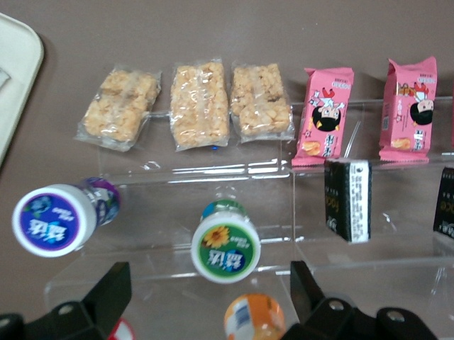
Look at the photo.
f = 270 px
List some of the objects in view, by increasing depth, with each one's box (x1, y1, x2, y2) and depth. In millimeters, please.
orange bottle: [224, 293, 286, 340], 205 mm
black small box: [324, 158, 372, 243], 243 mm
pink snack packet: [292, 67, 354, 166], 312 mm
pink snack packet: [380, 57, 437, 162], 313 mm
wrapped crispy rice bar: [76, 68, 160, 152], 317 mm
wrapped crispy rice bar: [231, 64, 294, 142], 327 mm
wrapped crispy rice bar: [170, 60, 229, 151], 331 mm
white tray: [0, 13, 43, 165], 358 mm
clear acrylic display stand: [45, 97, 454, 339], 376 mm

